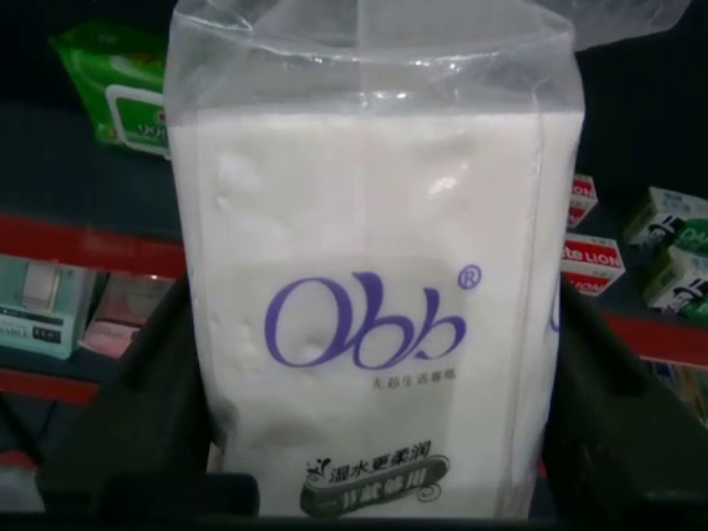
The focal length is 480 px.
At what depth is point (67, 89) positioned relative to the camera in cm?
47.5

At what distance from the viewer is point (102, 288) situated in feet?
2.568

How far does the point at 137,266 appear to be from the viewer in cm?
43.0

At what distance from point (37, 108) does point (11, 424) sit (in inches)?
31.87

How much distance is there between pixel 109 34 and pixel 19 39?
101 millimetres

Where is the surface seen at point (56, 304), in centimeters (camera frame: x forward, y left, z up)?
(72.8, 46.2, -6.1)

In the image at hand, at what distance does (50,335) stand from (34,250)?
1.237 ft

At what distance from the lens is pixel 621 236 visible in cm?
52.4

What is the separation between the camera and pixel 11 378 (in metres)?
0.728

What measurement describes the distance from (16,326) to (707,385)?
1.198 m

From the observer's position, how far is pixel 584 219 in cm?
52.3

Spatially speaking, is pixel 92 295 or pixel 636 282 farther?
pixel 92 295

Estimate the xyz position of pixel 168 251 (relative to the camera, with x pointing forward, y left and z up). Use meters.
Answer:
(0.423, 0.165, 0.012)

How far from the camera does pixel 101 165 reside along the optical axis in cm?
45.4

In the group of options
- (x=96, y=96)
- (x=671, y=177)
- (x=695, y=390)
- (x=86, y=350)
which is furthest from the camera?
(x=695, y=390)

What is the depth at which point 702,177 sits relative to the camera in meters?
0.540

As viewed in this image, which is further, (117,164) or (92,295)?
(92,295)

